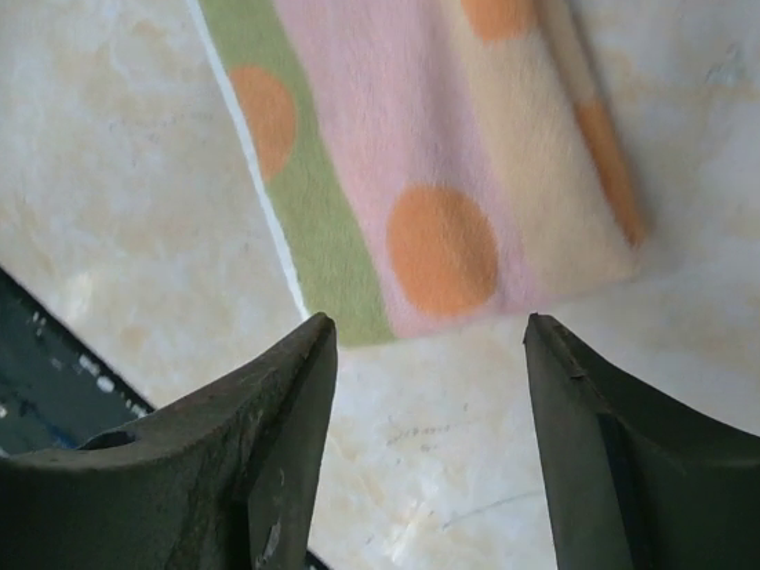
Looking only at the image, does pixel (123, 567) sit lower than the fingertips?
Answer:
Yes.
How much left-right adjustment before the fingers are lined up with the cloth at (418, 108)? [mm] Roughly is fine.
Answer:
Best guess: 7 millimeters to the left.
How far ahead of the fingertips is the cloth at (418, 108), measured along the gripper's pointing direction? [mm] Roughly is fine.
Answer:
92 millimeters ahead.
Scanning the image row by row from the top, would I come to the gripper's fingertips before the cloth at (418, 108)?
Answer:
No.
